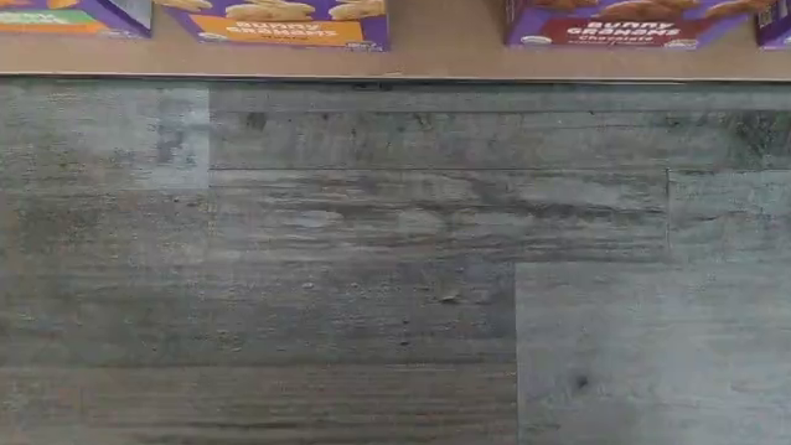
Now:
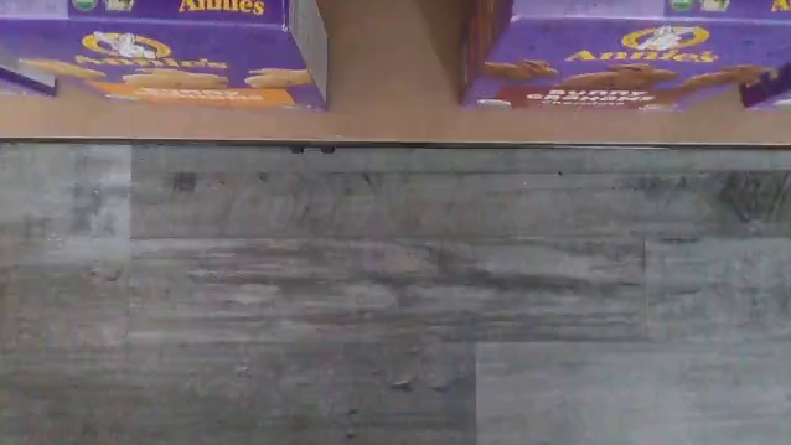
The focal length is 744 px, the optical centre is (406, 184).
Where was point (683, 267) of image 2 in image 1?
[703, 196]
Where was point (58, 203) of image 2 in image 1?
[145, 138]
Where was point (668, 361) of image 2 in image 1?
[689, 280]
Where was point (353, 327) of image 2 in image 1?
[406, 249]
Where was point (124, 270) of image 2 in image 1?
[203, 198]
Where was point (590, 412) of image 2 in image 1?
[618, 324]
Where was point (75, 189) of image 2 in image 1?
[159, 125]
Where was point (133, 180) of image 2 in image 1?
[211, 117]
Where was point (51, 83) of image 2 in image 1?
[148, 26]
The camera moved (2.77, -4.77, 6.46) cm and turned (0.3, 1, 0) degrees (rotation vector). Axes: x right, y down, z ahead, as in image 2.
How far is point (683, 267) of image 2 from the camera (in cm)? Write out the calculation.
In image 1: (703, 196)
Lens distortion: small
Corrected for the turn = (703, 196) rotated by (-0.3, -1, 0) degrees = (688, 200)
Shift in y = 200 − 267 = -67 px
Pixels from centre = 200 − 184 = 16 px
Depth = (focal length × move down − pixels from centre × move ahead) / shift = (744 × (-4.77) − 16 × 6.46) / (-67) = (-3548.88 − 103.36) / (-67) = -3652.24 / (-67) = 54.5 cm
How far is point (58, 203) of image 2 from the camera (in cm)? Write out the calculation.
In image 1: (145, 138)
Lens distortion: small
Corrected for the turn = (145, 138) rotated by (-0.3, -1, 0) degrees = (130, 142)
Shift in x = 130 − 58 = 72 px
Pixels from centre = 130 − 406 = -276 px
Depth = (focal length × move right − pixels from centre × move ahead) / shift = (744 × 2.77 − (-276) × 6.46) / 72 = (2060.88 − (-1782.96)) / 72 = 3843.84 / 72 = 53.4 cm
